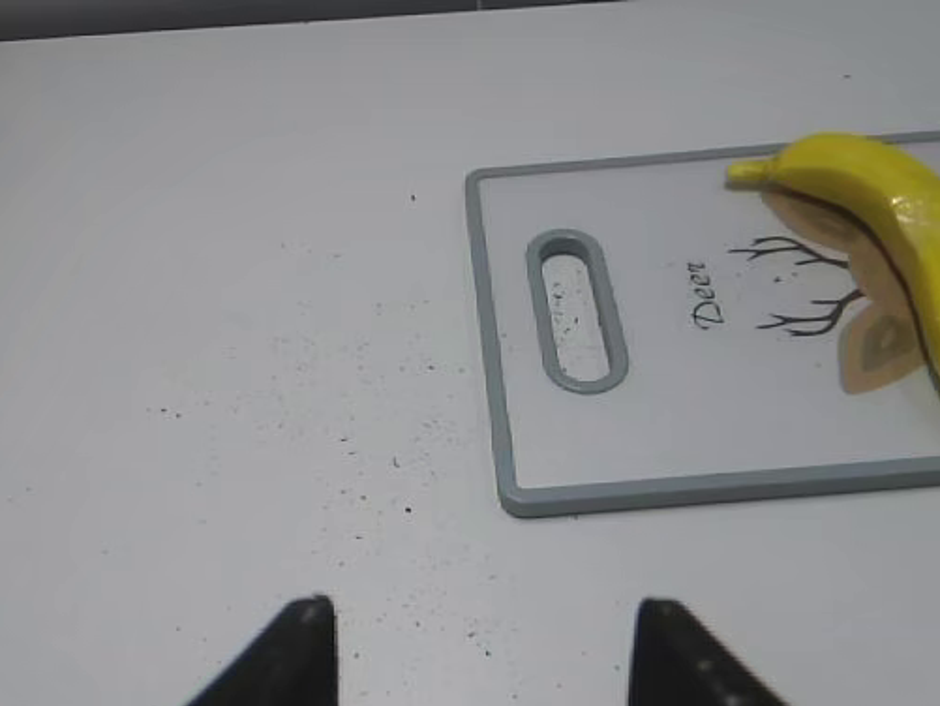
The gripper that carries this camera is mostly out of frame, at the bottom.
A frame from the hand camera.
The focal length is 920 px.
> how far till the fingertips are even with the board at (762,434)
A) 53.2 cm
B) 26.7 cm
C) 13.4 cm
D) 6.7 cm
B
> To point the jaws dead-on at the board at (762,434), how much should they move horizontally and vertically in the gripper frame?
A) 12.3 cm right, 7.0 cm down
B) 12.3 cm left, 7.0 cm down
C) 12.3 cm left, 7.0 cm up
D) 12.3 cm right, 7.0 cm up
A
